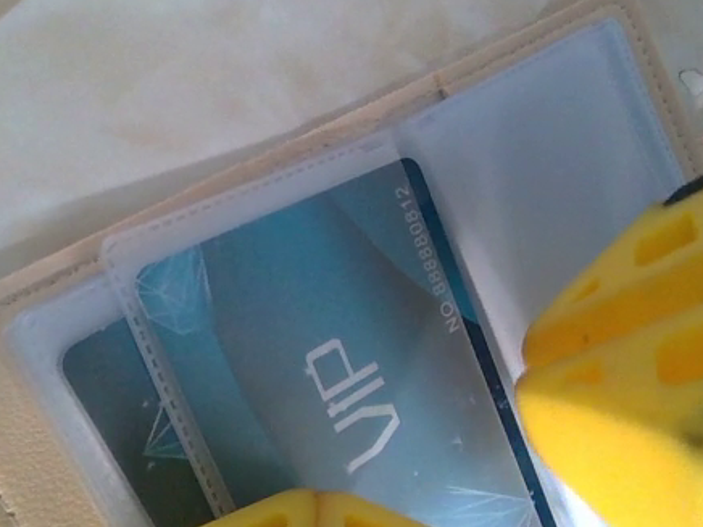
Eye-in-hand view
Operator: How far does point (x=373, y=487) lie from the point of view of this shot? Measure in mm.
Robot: 102 mm
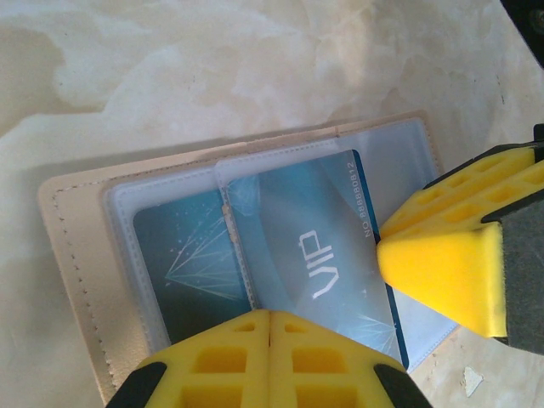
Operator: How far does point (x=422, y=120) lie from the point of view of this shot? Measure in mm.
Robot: 168 mm
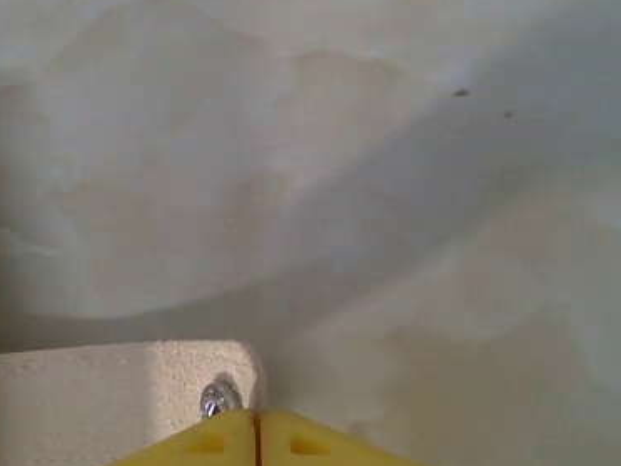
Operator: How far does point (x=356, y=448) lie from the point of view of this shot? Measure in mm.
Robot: 80 mm
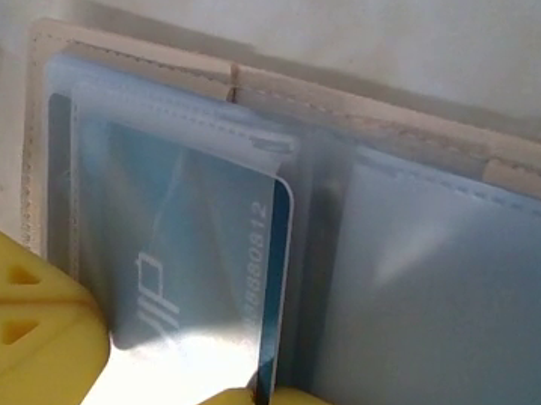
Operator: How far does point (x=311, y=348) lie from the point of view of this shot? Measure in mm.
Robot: 96 mm
